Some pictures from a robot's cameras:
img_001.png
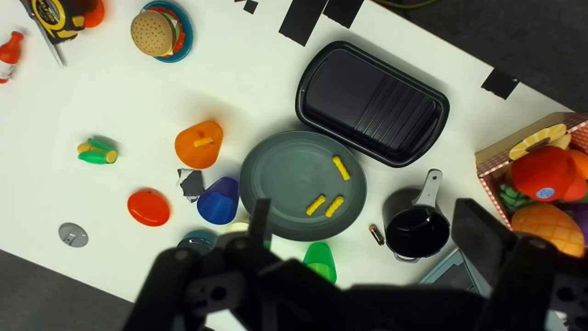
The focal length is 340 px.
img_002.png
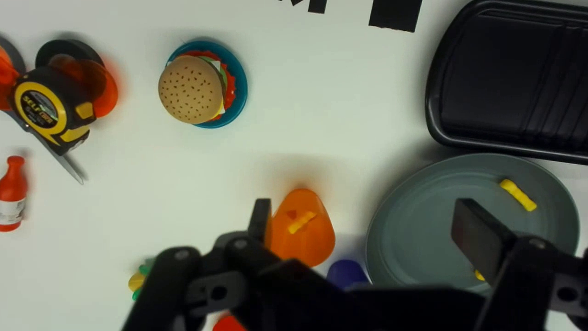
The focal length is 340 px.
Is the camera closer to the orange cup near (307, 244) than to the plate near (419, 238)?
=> Yes.
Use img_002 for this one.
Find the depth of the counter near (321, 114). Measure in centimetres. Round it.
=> 40 cm.
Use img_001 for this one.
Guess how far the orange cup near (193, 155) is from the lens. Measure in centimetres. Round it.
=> 57 cm.
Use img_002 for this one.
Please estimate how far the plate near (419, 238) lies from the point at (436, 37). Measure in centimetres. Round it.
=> 25 cm.
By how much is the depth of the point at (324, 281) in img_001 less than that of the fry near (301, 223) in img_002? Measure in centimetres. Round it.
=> 29 cm.
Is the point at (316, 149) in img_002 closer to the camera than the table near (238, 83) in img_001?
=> Yes.
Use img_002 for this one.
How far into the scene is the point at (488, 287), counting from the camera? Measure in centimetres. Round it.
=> 46 cm.
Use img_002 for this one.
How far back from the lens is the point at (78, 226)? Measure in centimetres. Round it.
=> 48 cm.
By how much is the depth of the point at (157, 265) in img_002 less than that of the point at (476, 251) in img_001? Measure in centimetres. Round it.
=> 3 cm.
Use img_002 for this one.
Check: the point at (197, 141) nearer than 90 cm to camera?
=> Yes.
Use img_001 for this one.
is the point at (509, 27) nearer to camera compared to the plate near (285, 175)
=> No.
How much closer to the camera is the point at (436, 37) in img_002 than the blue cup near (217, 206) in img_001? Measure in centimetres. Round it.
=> 29 cm.
